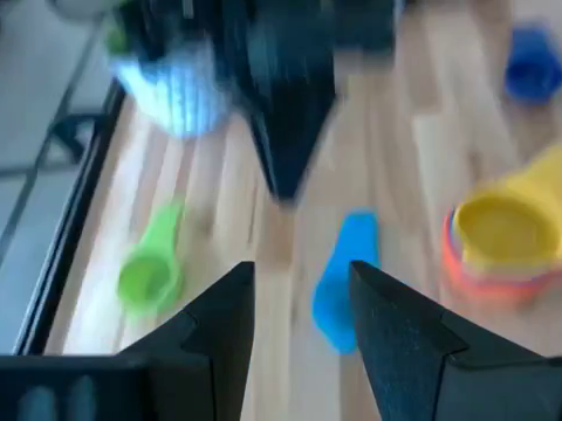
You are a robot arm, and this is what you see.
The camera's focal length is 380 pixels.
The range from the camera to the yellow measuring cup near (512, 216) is 28 cm.
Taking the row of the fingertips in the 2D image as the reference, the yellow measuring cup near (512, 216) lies above it.
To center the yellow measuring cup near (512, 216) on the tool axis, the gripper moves 17 cm right and 4 cm down.
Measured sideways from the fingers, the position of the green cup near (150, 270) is 14 cm left.
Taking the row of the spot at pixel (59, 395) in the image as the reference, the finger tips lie above it.
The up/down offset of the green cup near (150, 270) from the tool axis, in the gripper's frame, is 14 cm down.
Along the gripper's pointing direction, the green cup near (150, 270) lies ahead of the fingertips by 27 cm.
